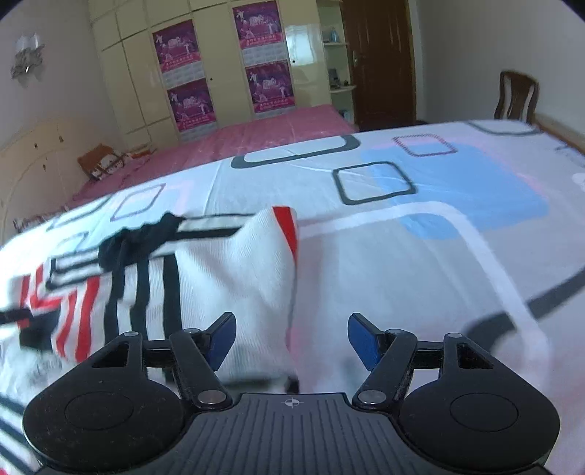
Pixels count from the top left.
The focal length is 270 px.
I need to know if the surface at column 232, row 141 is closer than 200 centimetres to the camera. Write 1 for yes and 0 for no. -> 1
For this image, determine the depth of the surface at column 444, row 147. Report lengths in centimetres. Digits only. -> 43.3
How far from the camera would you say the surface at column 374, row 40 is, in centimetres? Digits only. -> 223.6
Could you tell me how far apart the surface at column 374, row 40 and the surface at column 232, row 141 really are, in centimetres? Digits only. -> 226.5
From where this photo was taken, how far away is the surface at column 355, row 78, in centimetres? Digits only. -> 251.1
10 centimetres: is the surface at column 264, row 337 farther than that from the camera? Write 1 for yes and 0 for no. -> 1
